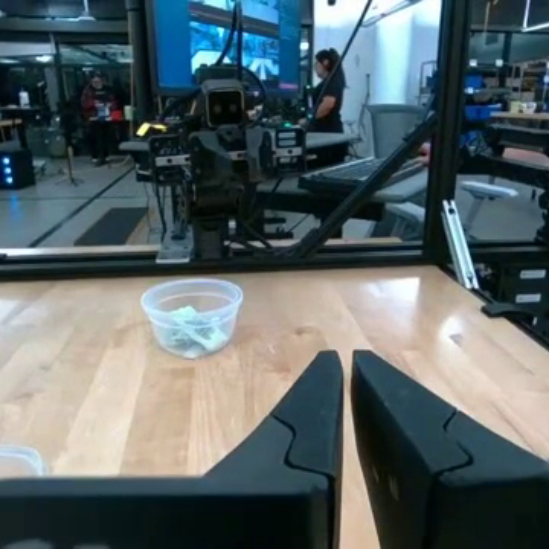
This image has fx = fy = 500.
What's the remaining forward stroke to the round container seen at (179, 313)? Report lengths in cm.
38.7
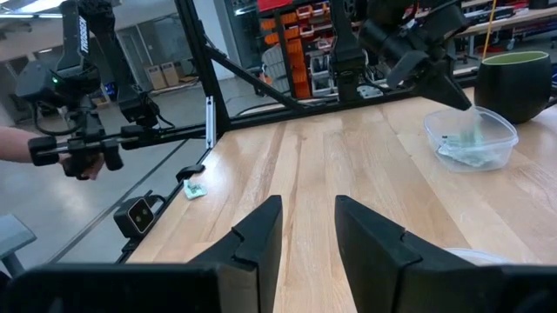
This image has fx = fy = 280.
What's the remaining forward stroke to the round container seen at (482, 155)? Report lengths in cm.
25.7
